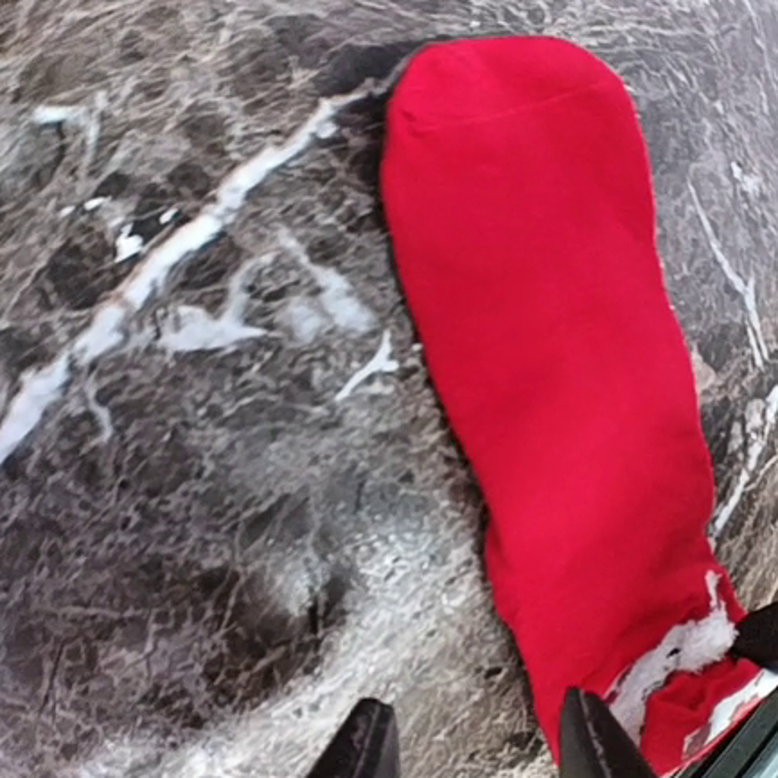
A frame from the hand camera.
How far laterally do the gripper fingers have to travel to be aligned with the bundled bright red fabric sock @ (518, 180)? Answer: Right 1.0 cm.
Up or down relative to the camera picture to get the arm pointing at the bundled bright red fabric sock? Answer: Up.
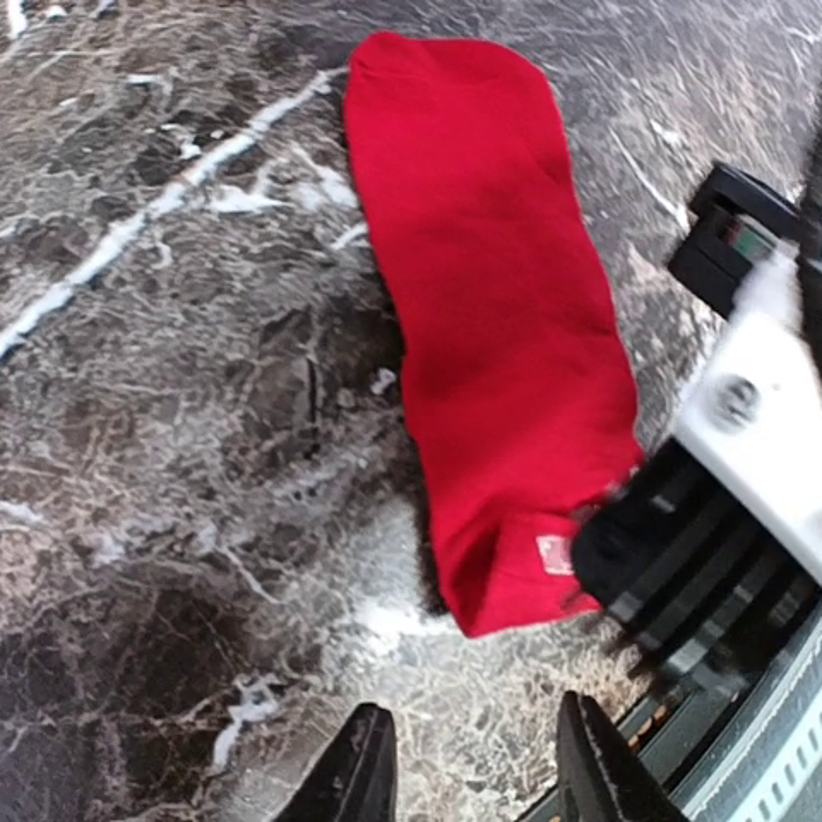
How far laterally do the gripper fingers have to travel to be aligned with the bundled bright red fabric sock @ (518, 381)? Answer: Right 1.4 cm.
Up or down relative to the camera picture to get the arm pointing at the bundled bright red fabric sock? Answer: Up.
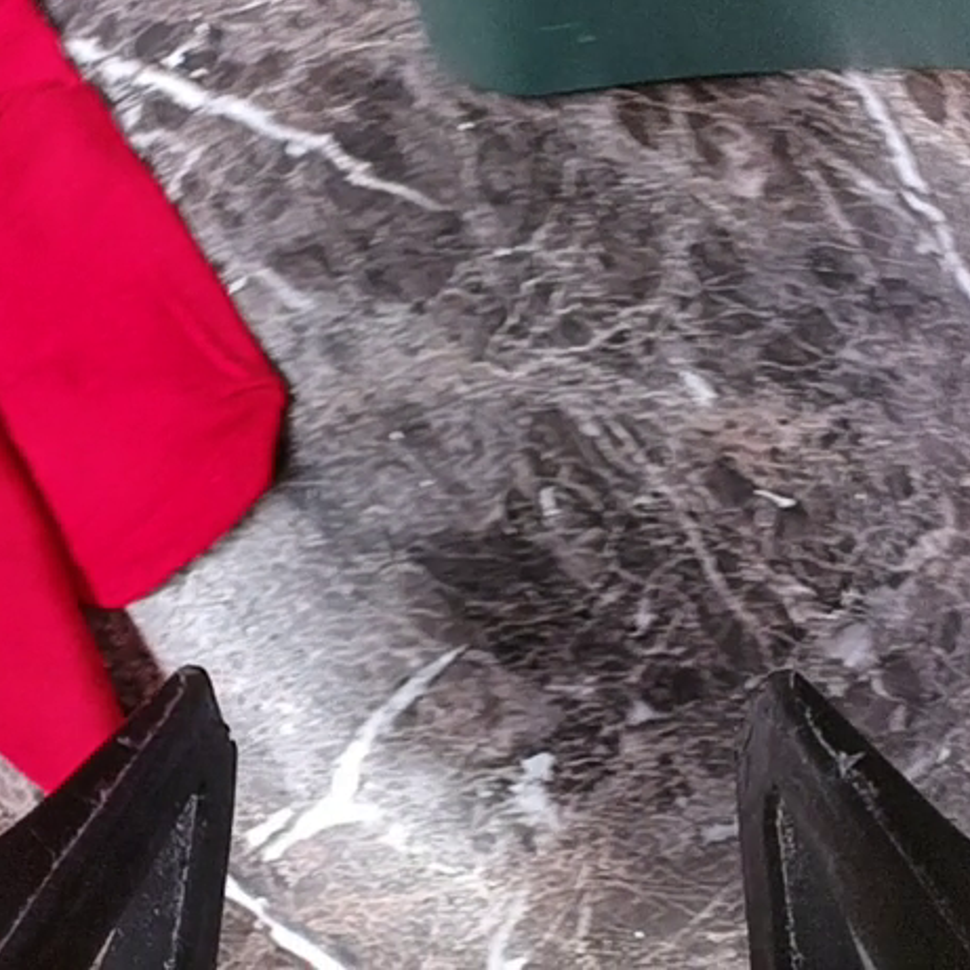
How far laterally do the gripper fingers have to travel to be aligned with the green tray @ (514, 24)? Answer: Right 0.4 cm.
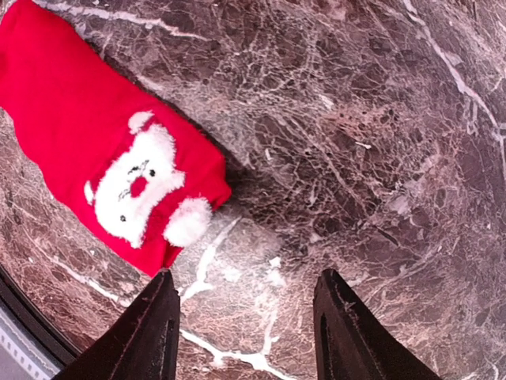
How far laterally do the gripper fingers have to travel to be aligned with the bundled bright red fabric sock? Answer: Left 6.7 cm.
